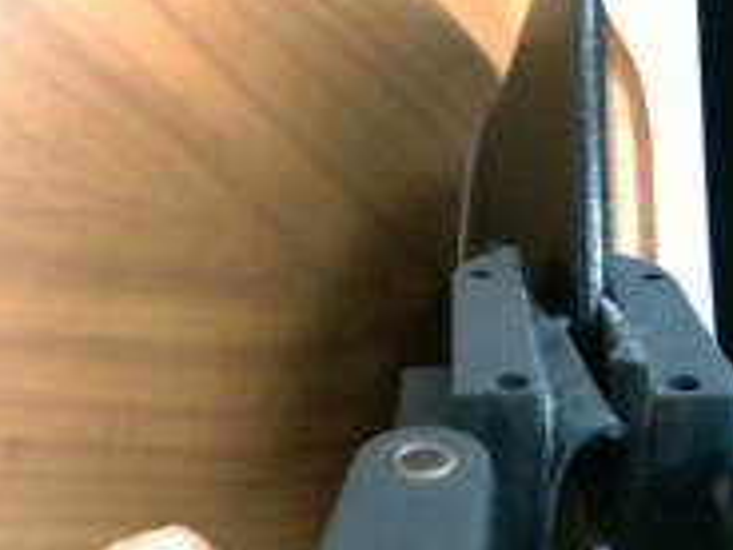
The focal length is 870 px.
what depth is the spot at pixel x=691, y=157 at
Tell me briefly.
Around 52.2 cm.
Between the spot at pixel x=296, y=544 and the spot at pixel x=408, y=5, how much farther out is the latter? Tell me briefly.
by 5.0 cm
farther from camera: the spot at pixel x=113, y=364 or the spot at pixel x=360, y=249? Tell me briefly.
Looks like the spot at pixel x=360, y=249.
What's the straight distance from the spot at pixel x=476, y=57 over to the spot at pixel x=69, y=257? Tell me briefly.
roughly 15.3 cm
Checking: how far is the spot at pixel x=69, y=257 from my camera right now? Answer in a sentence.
It's about 12.3 cm away.
